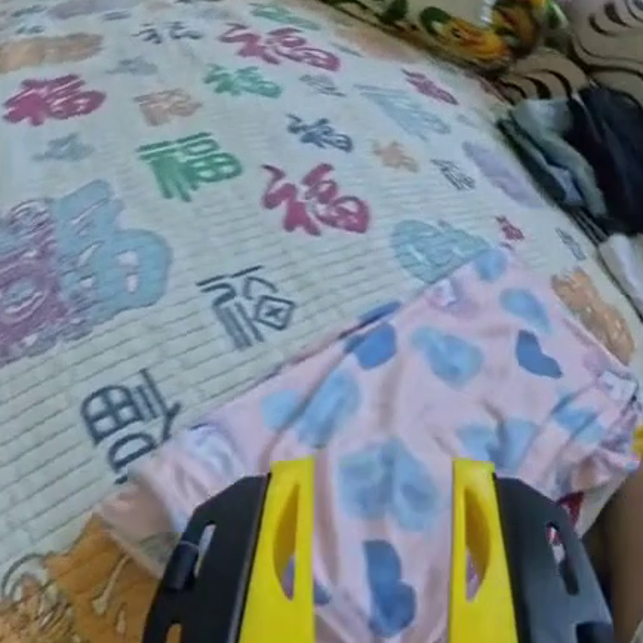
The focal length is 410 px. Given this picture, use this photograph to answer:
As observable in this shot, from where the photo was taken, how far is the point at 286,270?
1.200 ft

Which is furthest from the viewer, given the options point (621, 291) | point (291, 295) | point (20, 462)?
point (621, 291)

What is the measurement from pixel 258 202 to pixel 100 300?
17.6 centimetres

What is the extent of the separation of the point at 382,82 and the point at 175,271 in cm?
58.1

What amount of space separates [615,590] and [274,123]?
2.207 feet

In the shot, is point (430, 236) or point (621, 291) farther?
point (621, 291)

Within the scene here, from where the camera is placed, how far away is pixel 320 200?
1.427 feet

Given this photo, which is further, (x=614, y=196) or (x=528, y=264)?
(x=614, y=196)

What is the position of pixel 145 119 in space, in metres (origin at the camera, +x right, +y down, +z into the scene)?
(-0.199, -0.239, 0.445)

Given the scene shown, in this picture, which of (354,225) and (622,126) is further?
(622,126)

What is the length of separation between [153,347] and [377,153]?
0.384 m

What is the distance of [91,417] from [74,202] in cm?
21.1

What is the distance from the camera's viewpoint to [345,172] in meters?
0.480

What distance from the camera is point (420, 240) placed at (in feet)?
1.481

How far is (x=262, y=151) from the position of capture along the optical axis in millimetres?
457

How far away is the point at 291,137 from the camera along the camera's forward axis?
49.0 centimetres

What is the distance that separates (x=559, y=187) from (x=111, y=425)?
2.529 ft

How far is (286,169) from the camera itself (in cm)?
45.0

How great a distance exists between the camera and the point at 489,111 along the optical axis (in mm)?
852

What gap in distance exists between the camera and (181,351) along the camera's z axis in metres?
0.294

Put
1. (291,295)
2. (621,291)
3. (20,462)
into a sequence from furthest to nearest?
(621,291) → (291,295) → (20,462)

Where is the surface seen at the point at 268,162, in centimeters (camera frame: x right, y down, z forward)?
(-5.9, -17.4, 44.9)

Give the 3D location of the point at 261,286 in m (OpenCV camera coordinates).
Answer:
(-0.049, -0.029, 0.348)
